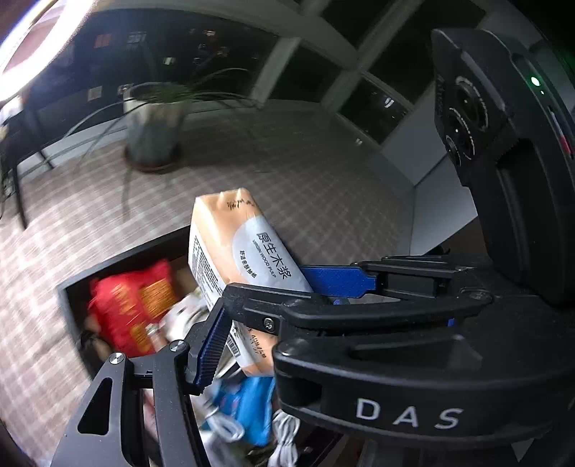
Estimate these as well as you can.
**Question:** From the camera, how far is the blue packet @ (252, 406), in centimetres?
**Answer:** Roughly 18.3 centimetres from the viewpoint.

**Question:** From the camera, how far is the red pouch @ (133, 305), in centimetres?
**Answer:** Roughly 19.7 centimetres from the viewpoint.

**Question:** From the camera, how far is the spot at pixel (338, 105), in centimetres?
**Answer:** Roughly 121.6 centimetres from the viewpoint.

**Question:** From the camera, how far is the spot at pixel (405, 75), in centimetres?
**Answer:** Roughly 94.8 centimetres from the viewpoint.

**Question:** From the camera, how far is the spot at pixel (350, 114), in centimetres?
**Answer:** Roughly 123.9 centimetres from the viewpoint.

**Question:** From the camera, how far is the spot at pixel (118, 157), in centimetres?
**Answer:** Roughly 33.6 centimetres from the viewpoint.

